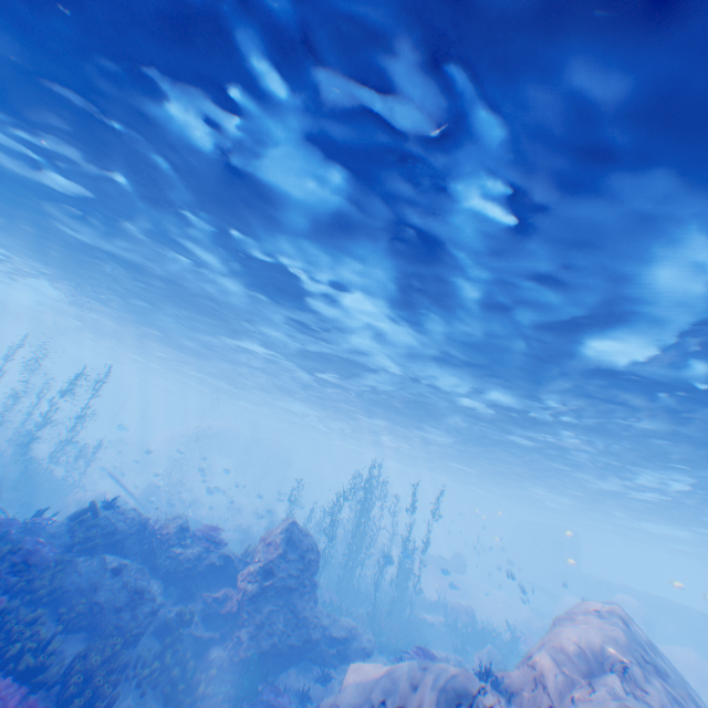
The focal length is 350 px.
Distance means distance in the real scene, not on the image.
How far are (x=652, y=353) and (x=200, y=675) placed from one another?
15324 millimetres

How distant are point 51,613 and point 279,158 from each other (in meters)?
12.8

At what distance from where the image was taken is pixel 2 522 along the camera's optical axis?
9.60 meters

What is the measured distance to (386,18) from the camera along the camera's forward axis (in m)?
5.37

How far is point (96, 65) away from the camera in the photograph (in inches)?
306

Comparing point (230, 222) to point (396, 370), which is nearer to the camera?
point (230, 222)

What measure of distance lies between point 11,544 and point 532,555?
53.8m

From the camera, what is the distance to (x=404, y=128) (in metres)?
6.84

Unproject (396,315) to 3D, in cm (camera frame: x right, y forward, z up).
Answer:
(163, 1355, 146)

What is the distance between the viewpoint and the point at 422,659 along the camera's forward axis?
8047 millimetres

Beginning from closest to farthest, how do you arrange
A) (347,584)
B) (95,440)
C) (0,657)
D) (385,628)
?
(0,657) → (385,628) → (347,584) → (95,440)

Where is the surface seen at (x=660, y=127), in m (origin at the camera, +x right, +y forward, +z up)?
(4.78, 5.51, 3.52)

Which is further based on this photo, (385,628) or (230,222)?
(385,628)

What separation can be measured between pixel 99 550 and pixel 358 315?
1177cm

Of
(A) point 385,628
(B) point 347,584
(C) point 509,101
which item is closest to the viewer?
(C) point 509,101

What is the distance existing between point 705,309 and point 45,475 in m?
32.2

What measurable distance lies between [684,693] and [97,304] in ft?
114

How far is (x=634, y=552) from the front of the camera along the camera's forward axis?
6450 centimetres

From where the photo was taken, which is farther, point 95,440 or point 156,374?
point 156,374

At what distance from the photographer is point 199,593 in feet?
38.7

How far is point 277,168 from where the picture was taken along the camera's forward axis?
879cm

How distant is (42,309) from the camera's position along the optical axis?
35.3 metres

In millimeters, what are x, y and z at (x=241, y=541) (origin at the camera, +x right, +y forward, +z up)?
(-7692, 24250, -12845)
